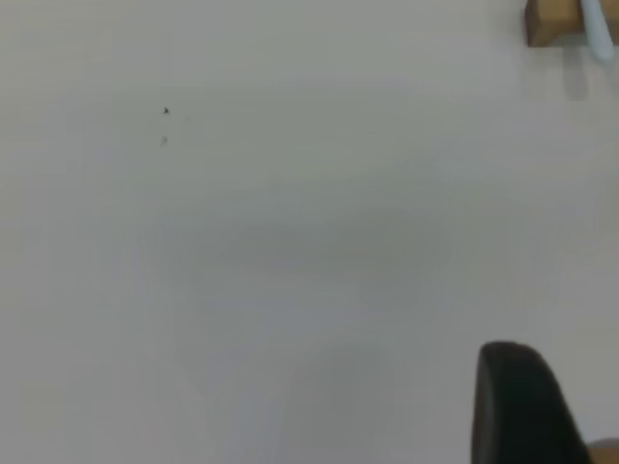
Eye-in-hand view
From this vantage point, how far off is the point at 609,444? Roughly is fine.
About 46 cm

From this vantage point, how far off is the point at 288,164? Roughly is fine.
About 53 cm

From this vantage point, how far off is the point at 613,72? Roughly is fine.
About 55 cm

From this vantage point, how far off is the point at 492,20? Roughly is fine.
About 57 cm

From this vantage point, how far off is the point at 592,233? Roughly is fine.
About 51 cm

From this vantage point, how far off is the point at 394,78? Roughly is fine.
About 55 cm

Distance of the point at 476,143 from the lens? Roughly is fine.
About 53 cm

